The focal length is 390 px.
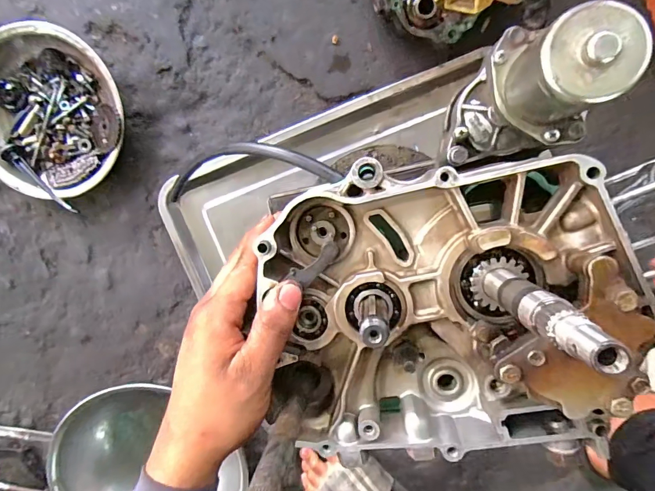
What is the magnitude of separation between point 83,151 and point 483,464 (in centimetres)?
71.4

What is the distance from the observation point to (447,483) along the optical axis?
59.3 centimetres

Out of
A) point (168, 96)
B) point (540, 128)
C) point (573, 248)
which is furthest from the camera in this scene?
point (168, 96)

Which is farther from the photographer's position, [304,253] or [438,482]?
[438,482]

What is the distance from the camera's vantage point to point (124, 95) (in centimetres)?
51.0

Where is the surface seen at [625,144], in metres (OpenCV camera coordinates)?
(0.376, -0.128, 0.520)

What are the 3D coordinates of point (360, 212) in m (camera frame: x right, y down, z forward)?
(0.019, -0.021, 0.244)

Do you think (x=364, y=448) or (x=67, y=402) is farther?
(x=67, y=402)

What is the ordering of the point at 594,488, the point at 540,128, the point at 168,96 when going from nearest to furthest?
the point at 540,128, the point at 168,96, the point at 594,488

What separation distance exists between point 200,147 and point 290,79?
15.2 centimetres

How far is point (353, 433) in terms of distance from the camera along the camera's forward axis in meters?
0.251

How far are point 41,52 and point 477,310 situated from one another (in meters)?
0.601

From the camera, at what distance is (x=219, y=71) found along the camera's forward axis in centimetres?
50.9

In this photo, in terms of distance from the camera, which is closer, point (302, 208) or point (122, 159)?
point (302, 208)

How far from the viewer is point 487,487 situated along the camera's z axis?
1.917ft

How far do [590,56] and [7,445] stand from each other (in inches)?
32.99

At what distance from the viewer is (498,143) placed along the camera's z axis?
10.94 inches

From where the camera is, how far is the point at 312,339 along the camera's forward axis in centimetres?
25.4

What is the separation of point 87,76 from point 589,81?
0.552 meters

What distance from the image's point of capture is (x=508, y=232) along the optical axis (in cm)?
22.3

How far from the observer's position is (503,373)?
0.209 m

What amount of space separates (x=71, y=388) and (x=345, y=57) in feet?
2.053

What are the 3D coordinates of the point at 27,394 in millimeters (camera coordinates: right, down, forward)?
(-465, 231, 581)
